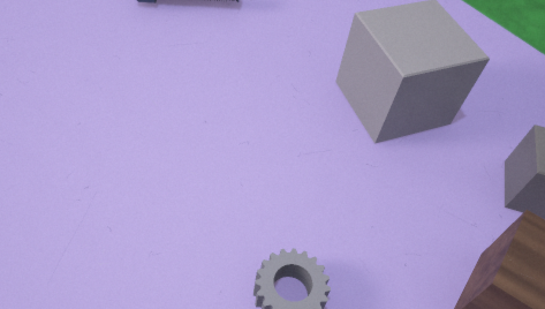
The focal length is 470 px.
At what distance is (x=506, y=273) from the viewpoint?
160 millimetres

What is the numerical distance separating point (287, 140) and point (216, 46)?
0.252 ft

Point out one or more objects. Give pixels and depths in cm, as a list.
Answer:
- gear [299,272]: 18.6 cm
- cube [542,298]: 15.6 cm

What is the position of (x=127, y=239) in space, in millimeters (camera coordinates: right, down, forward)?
(-60, 35, 194)

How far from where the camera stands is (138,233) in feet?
0.643

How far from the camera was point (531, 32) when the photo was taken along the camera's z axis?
1.768m

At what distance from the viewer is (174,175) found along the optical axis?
215 millimetres

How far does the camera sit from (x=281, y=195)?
0.215 metres

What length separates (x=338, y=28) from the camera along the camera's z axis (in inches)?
11.57

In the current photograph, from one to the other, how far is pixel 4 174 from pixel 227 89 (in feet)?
0.373

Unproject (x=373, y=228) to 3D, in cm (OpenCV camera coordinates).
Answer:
(4.4, 3.3, 20.9)

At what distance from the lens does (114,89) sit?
0.803 feet

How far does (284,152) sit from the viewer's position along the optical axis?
23.0 cm
